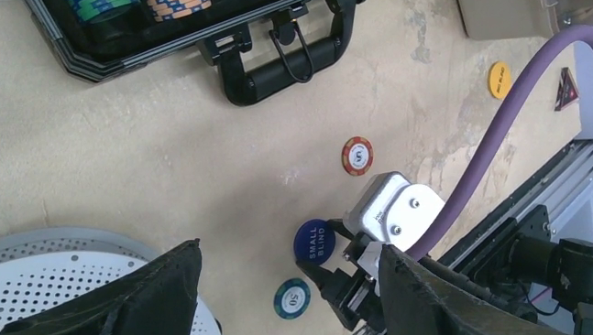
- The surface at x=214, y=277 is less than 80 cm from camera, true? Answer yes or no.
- yes
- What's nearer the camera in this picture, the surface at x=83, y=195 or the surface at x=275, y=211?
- the surface at x=83, y=195
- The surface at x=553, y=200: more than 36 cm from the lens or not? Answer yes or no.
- yes
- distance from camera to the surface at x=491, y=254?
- 53.7 cm
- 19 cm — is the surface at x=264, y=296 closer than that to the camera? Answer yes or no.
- no
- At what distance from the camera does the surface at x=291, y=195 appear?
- 36.8 cm
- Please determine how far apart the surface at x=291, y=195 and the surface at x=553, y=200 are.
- 50.5 cm
